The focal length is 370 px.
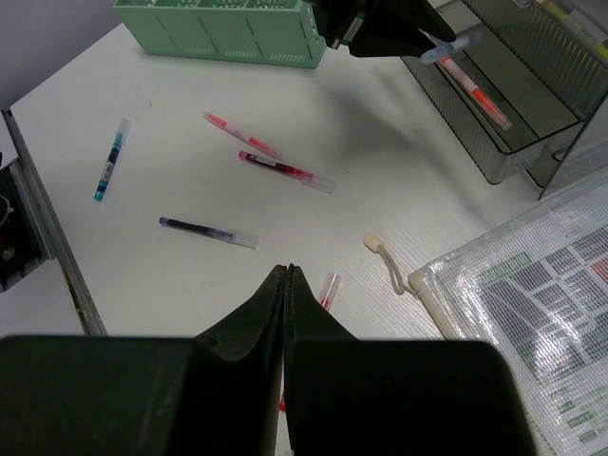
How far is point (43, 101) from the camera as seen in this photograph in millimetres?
670

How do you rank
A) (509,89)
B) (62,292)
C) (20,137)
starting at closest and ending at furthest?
(509,89) → (62,292) → (20,137)

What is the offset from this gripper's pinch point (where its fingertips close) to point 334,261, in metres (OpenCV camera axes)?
(0.039, 0.014, 0.252)

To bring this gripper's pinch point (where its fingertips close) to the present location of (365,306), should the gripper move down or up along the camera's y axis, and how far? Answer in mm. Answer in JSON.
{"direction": "down", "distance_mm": 56}

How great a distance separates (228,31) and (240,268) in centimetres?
33.6

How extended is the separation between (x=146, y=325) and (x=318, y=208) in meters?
0.241

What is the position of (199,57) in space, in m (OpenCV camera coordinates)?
(-0.169, -0.284, 0.595)

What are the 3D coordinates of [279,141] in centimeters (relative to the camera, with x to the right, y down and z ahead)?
(-3.2, -12.1, 48.8)

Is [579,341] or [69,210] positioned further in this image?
[69,210]

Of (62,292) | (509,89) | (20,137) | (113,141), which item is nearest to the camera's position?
(509,89)

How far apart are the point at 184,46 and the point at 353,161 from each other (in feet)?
1.151

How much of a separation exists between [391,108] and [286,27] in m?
0.172

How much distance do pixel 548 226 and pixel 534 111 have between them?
109 mm

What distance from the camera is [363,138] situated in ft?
1.496

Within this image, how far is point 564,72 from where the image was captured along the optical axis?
0.277 metres

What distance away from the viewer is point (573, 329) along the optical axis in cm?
31.5

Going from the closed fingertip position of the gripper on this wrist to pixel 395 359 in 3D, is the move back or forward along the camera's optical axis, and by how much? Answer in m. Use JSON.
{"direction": "back", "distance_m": 0.117}

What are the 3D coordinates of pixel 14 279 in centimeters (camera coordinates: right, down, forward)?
(-39.9, 6.4, 50.7)

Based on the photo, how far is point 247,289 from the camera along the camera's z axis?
16.31 inches

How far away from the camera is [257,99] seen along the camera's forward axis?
0.530 m

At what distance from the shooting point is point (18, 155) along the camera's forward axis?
0.620m

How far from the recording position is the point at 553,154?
1.049ft

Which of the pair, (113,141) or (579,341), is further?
(113,141)

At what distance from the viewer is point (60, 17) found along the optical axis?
2.228 ft

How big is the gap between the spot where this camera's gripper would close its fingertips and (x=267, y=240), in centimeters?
28.6

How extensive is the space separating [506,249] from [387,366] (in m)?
0.374
